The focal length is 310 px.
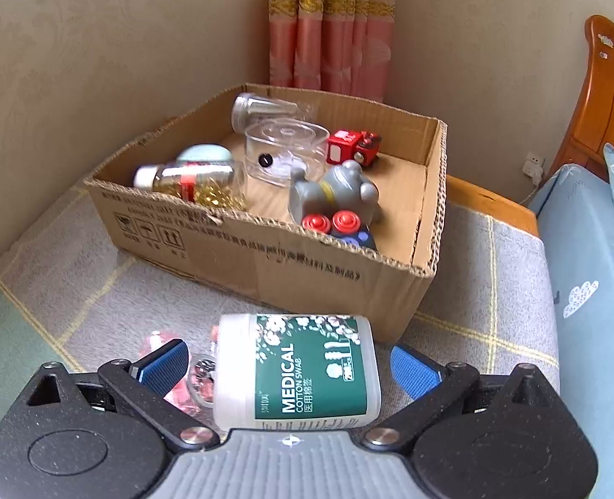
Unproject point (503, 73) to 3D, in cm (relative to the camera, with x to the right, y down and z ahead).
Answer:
(73.1, -66.2, 86.4)

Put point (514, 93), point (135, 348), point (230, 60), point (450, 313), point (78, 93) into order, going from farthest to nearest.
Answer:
point (514, 93) → point (230, 60) → point (78, 93) → point (450, 313) → point (135, 348)

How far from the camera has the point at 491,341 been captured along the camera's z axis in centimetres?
20.3

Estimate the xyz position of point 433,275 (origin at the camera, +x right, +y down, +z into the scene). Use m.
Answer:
(0.062, 0.012, 0.145)

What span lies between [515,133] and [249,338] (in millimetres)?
1301

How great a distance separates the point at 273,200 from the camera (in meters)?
0.275

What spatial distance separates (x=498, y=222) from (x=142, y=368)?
347 millimetres

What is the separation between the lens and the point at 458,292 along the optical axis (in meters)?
0.235

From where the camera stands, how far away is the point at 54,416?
0.143ft

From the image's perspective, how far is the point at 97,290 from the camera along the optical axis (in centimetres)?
21.6

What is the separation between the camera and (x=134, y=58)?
0.344 meters

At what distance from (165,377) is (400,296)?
0.118 metres

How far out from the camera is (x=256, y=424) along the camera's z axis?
13.2 cm

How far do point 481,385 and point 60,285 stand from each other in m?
0.304

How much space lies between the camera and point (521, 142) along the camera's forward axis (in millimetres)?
997

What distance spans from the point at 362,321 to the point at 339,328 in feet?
0.046

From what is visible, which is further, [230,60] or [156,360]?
[230,60]

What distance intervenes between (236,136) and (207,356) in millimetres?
272

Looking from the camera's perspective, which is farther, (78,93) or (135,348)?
(78,93)

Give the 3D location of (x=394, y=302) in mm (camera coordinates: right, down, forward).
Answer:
(47, 28, 162)

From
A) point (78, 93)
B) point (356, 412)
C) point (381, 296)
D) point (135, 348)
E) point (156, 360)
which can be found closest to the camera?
point (156, 360)

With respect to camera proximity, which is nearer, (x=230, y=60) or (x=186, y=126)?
(x=186, y=126)

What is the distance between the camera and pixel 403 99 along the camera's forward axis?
1.126m
